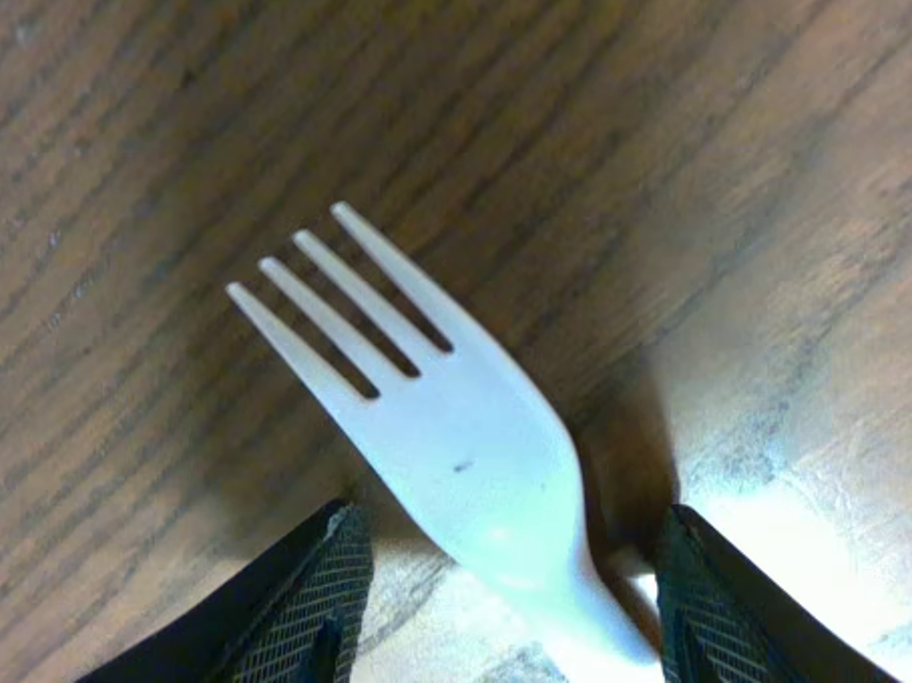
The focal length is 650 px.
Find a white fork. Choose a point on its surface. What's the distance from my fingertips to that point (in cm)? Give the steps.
Where the fingertips would meet: pixel (502, 558), depth ≈ 9.5 cm
White fork: pixel (459, 434), depth ≈ 8.9 cm
Forward = object depth - fingertip depth = 8.9 - 9.5 = -0.6 cm
Right of the fingertips ≈ -0.6 cm
Down from the fingertips ≈ -1.9 cm
Total distance = √(forward² + right² + down²) = √((-0.6)² + (-0.6)² + (-1.9)²) = 2.1 cm
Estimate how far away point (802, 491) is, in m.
0.093
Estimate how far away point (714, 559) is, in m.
0.080
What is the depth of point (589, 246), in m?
0.085
